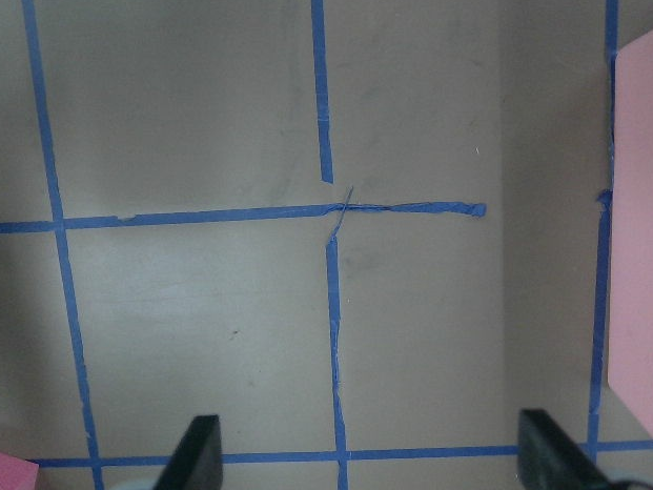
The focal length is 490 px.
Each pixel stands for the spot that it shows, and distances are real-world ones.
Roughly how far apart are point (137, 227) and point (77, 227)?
0.05 metres

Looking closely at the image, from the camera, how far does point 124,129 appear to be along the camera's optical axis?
42.2cm

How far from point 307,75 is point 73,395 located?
1.222 feet

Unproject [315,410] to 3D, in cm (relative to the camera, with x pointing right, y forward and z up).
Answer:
(-1.0, 46.2, -15.7)

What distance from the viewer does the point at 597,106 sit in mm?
400

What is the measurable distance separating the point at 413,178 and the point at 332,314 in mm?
142

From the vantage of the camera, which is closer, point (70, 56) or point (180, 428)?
point (70, 56)

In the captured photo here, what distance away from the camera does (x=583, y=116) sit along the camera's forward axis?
1.319 ft

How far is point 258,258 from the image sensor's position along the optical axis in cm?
43.8

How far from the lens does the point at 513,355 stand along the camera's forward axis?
44.2 cm

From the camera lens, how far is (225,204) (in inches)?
16.93

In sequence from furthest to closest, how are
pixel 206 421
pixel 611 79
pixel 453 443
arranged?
pixel 453 443, pixel 611 79, pixel 206 421

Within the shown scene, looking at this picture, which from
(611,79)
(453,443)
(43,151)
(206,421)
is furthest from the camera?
(453,443)

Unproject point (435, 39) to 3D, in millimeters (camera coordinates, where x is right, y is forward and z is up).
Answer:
(89, 397, 167)

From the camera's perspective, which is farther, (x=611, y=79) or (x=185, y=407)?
(x=185, y=407)

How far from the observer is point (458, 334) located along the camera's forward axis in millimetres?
442

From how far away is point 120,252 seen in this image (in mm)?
442

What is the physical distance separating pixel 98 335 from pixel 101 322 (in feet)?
0.05

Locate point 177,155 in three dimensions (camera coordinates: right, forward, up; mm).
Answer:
(-129, 424, 78)

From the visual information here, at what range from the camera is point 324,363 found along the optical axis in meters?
0.45

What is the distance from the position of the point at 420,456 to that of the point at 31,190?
1.423 feet

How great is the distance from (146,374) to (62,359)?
0.08m
